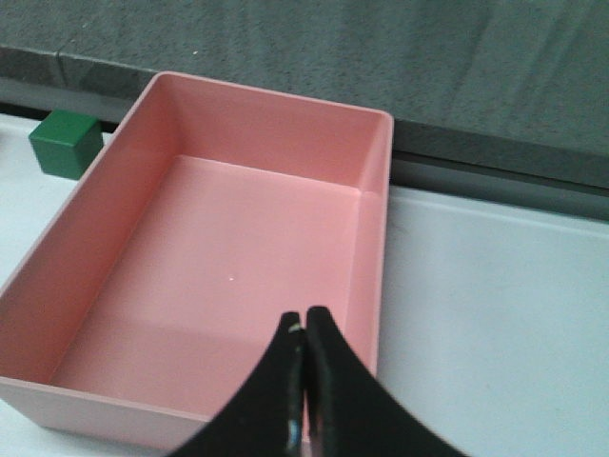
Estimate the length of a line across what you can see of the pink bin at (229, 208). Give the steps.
True span ~ 23.4 cm
Edge pixels: (42, 237), (379, 300)
Apparent span = sqrt((379 - 42)**2 + (300 - 237)**2) = 343 px
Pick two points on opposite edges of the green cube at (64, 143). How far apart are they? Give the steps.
True span ~ 6.6 cm
Edge pixels: (58, 175), (71, 112)
Apparent span = sqrt((71 - 58)**2 + (175 - 112)**2) = 64 px
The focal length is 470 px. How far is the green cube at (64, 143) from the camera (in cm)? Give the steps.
Depth = focal length * true span / apparent span = 470 * 6.6 / 64 = 48.5 cm
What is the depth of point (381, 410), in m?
0.071
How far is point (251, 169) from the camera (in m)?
0.527
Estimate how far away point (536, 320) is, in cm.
44.1
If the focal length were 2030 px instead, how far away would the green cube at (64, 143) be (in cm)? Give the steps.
Depth = focal length * true span / apparent span = 2030 * 6.6 / 64 = 209.3 cm
